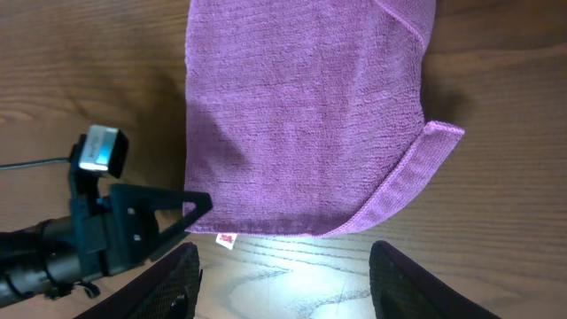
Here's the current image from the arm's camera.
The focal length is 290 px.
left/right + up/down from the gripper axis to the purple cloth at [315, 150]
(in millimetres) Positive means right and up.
(31, -33)
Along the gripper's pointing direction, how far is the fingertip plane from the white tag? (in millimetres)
176
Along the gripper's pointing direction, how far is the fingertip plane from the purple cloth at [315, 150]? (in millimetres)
175
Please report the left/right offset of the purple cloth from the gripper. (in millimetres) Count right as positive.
31
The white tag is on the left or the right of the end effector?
left
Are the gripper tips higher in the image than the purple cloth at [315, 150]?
no
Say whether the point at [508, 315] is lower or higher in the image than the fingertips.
lower
